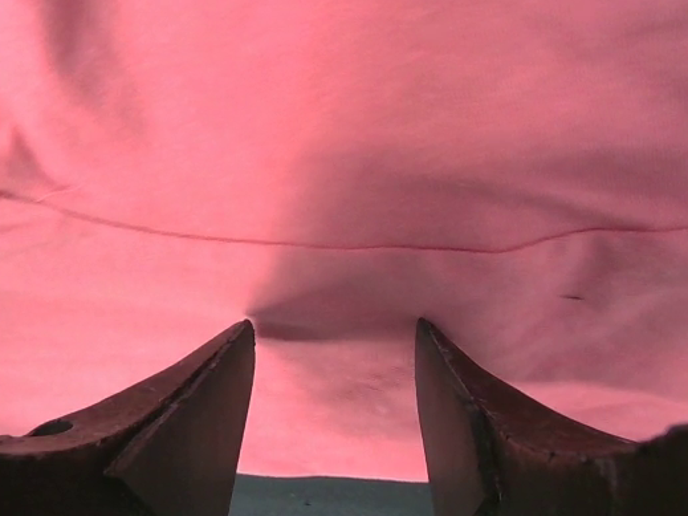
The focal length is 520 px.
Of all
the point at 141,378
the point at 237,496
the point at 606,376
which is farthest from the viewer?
the point at 237,496

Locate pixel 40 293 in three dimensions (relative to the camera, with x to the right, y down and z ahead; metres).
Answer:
(-0.100, 0.012, 0.170)

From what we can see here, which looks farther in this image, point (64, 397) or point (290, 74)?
point (64, 397)

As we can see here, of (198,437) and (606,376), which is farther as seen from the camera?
(606,376)

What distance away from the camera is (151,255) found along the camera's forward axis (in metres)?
0.154

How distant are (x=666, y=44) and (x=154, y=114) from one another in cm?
11.4

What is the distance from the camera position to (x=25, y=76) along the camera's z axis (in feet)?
0.424

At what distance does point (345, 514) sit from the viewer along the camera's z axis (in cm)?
19.9

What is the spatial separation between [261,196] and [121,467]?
0.280 feet

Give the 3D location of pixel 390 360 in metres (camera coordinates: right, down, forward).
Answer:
(0.014, 0.031, 0.158)

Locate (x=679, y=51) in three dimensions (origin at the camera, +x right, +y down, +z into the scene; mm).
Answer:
(65, -40, 101)

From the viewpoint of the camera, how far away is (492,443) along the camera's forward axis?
2.75 inches

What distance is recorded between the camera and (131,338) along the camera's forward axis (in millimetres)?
175

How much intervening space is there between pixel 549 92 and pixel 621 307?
62mm

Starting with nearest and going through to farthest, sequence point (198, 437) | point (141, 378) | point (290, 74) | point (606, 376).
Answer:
point (198, 437)
point (290, 74)
point (606, 376)
point (141, 378)

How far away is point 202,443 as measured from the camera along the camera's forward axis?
0.098 m

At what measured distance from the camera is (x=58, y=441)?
0.219ft

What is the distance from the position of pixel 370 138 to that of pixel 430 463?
77 millimetres

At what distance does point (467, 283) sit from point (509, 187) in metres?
0.028

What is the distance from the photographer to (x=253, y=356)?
0.146 metres

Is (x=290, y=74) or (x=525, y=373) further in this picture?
(x=525, y=373)

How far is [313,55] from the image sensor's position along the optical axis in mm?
116

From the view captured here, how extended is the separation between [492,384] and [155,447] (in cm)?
6.0
